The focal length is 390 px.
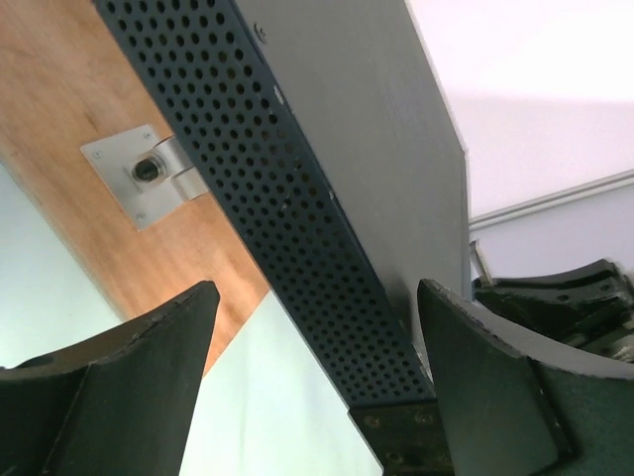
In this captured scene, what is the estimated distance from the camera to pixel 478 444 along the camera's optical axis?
92 mm

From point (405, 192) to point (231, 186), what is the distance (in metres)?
0.094

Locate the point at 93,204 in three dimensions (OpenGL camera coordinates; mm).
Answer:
(-212, 34, -360)

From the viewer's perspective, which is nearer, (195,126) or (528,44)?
(195,126)

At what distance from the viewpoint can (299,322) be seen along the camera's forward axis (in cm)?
14.9

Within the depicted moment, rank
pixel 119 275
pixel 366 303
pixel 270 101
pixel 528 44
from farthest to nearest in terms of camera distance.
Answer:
pixel 528 44 > pixel 119 275 > pixel 366 303 > pixel 270 101

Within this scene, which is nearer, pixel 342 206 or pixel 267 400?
pixel 342 206

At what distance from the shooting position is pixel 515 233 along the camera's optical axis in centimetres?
103.2

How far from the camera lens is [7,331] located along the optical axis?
28.4cm

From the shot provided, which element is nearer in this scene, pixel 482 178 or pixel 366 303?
pixel 366 303

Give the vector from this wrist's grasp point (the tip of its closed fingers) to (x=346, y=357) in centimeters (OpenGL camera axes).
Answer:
(1.2, -2.8, -0.1)

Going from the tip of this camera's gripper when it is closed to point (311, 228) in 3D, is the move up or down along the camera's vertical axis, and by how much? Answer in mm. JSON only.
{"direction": "up", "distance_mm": 22}

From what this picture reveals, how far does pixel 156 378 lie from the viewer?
95 millimetres

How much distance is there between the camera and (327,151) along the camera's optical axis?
4.87 inches

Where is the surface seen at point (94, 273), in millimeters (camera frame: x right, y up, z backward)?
(-203, -29, -345)

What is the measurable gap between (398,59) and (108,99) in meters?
0.309

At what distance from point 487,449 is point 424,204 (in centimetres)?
14.8

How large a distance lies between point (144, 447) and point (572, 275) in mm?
386

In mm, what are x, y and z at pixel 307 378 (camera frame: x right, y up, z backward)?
(-19, -208, -584)

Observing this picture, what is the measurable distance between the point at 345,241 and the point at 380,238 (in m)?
0.023

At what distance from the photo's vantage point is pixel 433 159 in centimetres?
28.3

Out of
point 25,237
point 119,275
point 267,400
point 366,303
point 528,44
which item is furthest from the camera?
point 528,44

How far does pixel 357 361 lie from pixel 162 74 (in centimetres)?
12.0

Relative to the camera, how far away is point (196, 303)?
0.415ft

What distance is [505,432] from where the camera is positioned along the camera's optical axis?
3.08 inches

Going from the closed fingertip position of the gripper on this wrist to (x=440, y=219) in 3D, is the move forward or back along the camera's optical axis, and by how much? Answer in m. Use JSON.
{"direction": "forward", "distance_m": 0.094}

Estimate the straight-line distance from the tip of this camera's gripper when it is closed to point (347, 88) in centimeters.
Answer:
8.2
